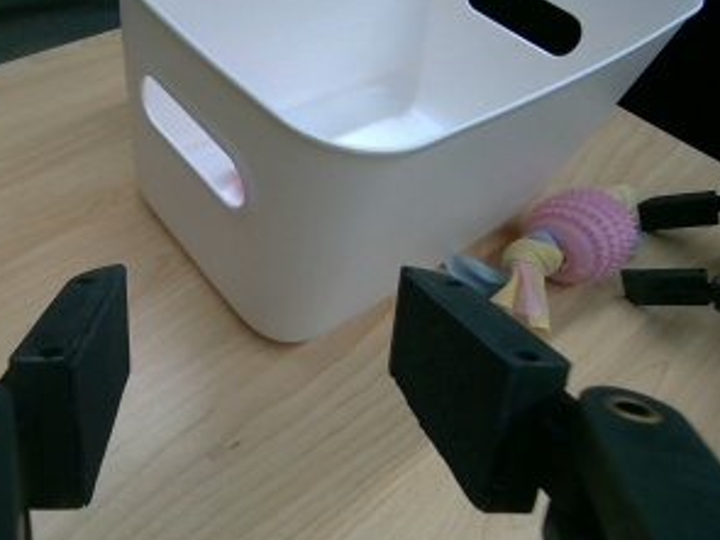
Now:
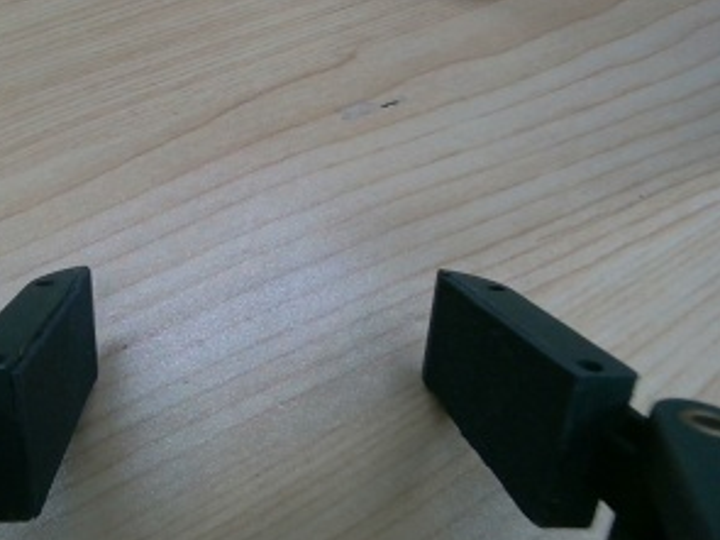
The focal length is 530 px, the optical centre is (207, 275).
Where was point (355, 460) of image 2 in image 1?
out of view
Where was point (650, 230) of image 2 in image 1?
[365, 514]
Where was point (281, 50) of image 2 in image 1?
[173, 410]
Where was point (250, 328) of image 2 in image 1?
out of view
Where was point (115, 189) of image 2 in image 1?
[91, 535]
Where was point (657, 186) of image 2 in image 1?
[370, 483]
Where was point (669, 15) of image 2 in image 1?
[380, 352]
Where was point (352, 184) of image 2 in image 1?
[218, 509]
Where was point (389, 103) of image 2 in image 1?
[234, 444]
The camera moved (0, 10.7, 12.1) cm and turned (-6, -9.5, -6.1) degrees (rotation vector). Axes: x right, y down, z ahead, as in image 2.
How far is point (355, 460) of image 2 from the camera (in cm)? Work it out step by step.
Same point in image 1: out of view, so can't triangulate
Estimated depth ≈ 9.8 cm
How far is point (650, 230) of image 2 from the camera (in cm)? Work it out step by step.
Same point in image 1: (365, 514)
Lens distortion: small
Corrected for the turn = (365, 514) rotated by (6, 9.5, 6.1) degrees = (432, 482)
Shift in y = 482 - 230 = 252 px
Pixels from centre = 482 - 275 = 207 px
Depth = (focal length * move down - pixels from centre * move ahead) / shift = (530 * 10.7 - 207 * 12.1) / 252 = (5671 - 2504.7) / 252 = 3166.3 / 252 = 12.6 cm
